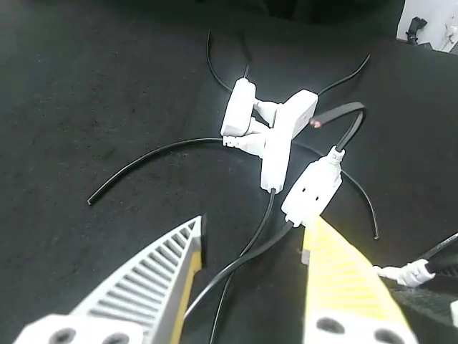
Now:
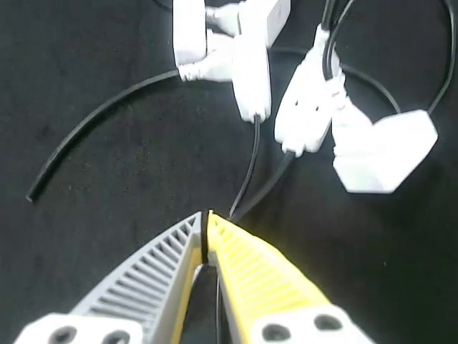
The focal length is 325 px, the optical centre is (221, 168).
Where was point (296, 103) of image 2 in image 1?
[303, 190]
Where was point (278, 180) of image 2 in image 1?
[277, 240]
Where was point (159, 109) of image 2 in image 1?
[200, 161]
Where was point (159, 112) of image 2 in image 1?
[200, 163]
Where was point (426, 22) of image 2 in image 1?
[409, 153]
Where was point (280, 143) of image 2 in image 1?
[285, 213]
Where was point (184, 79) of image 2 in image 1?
[225, 145]
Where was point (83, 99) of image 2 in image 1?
[145, 137]
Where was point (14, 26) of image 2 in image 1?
[102, 62]
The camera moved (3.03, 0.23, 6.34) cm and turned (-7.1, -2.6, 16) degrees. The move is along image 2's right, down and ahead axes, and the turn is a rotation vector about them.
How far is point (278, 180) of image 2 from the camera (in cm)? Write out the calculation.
Match in image 1: (277, 240)
Lens distortion: small
With the camera's turn undone = (277, 240) rotated by (7.1, 2.6, -16) degrees = (303, 180)
Parallax in x = 303 - 278 = 25 px
Pixels from centre = 303 - 221 = 82 px
Depth = (focal length * move right - pixels from centre * move ahead) / parallax = (325 * 3.03 - 82 * 6.34) / 25 = (984.75 - 519.88) / 25 = 464.87 / 25 = 18.6 cm
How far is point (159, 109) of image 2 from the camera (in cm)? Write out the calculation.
Match in image 1: (200, 161)
Lens distortion: small
With the camera's turn undone = (200, 161) rotated by (7.1, 2.6, -16) degrees = (208, 125)
Parallax in x = 208 - 159 = 49 px
Pixels from centre = 208 - 221 = -13 px
Depth = (focal length * move right - pixels from centre * move ahead) / parallax = (325 * 3.03 - (-13) * 6.34) / 49 = (984.75 - (-82.42)) / 49 = 1067.17 / 49 = 21.8 cm
